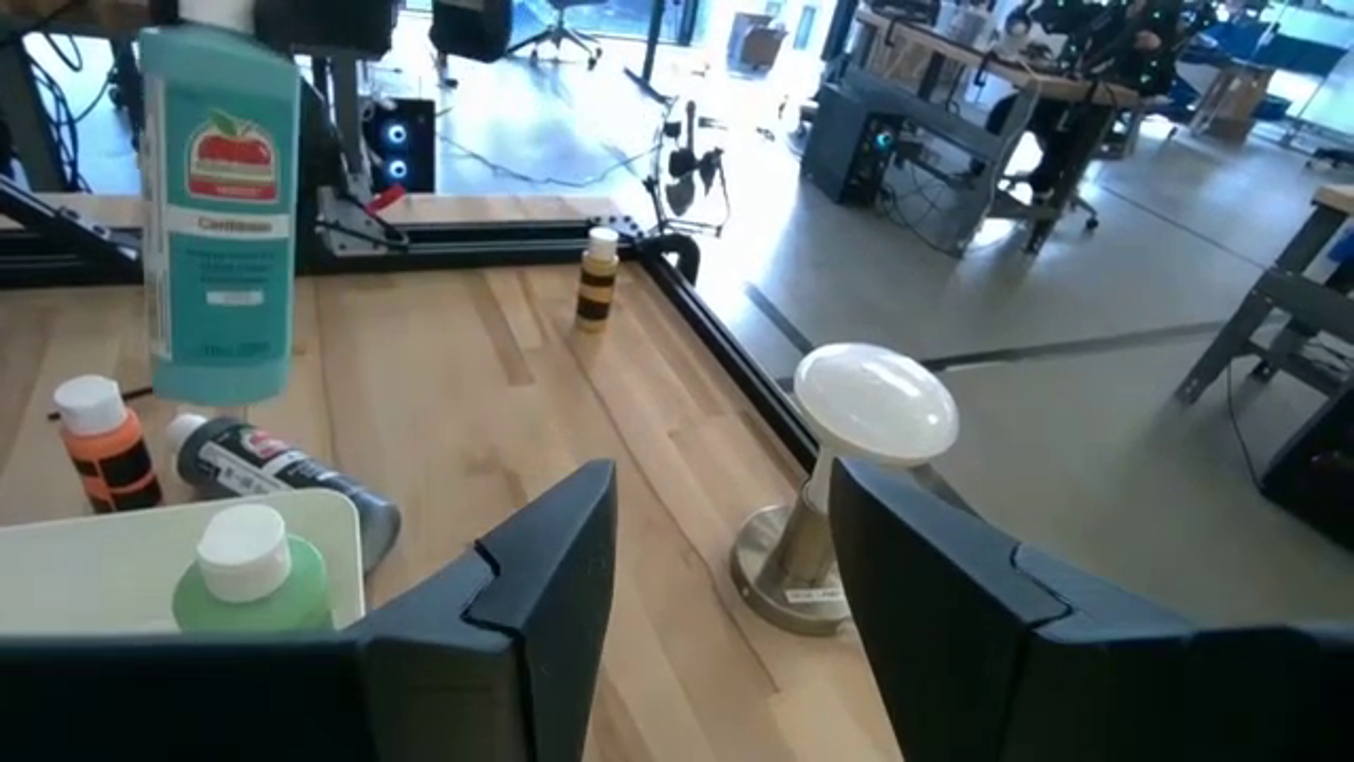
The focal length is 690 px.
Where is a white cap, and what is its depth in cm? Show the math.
Pixel: (242, 549)
Endpoints: (234, 505), (251, 599)
Apparent span = sqrt((251 - 234)**2 + (599 - 505)**2) = 96 px
True span ~ 3.4 cm
Depth = focal length * true span / apparent span = 690 * 3.4 / 96 = 24.4 cm
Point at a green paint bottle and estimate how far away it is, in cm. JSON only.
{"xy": [223, 85], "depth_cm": 23.7}
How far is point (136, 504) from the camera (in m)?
0.401
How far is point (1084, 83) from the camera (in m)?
2.877
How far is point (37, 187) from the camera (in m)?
1.391
